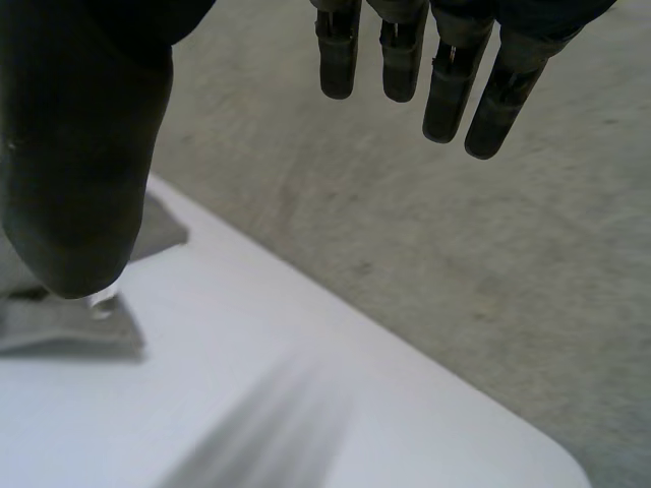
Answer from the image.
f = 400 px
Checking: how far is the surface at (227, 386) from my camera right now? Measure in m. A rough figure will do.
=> Roughly 0.40 m
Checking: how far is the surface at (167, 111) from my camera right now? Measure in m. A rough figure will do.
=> Roughly 0.77 m
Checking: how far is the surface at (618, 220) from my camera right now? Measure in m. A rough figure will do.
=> Roughly 0.56 m
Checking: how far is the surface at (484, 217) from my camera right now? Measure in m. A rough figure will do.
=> Roughly 0.62 m
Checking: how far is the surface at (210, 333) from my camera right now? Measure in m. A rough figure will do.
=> Roughly 0.46 m
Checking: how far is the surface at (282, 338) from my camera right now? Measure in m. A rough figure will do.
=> Roughly 0.52 m
